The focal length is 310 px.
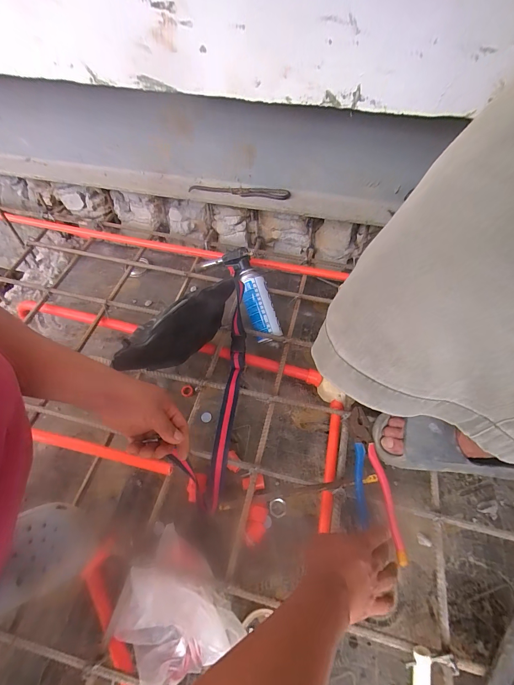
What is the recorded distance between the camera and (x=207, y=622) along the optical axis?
0.44 metres

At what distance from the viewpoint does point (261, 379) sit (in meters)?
0.76

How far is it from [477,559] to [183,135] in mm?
1090

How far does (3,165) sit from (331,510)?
138.8 centimetres

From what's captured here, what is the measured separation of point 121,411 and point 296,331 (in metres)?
0.52

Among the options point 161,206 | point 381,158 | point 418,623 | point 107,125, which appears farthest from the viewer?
point 161,206

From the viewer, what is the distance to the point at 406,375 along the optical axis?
0.24m

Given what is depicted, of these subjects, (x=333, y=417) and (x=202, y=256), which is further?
(x=202, y=256)

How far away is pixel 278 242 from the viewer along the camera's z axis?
0.98 m

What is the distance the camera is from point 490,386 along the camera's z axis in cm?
24.8

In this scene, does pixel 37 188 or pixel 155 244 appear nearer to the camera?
pixel 155 244

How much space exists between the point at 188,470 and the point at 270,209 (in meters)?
0.68

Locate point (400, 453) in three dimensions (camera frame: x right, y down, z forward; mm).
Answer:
(265, 205, 576)

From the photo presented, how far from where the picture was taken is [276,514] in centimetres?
59.7

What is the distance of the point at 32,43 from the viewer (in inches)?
23.96

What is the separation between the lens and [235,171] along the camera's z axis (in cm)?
85.0

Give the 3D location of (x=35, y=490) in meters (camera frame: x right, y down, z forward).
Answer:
(-0.445, 0.298, 0.625)

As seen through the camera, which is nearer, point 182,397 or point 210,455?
point 210,455

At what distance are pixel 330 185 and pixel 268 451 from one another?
0.67 meters

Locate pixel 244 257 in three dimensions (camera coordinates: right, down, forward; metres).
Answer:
(-0.033, -0.214, 0.783)

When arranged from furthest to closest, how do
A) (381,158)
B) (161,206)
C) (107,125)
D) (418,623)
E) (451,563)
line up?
(161,206), (107,125), (381,158), (451,563), (418,623)

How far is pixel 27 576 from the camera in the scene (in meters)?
0.45
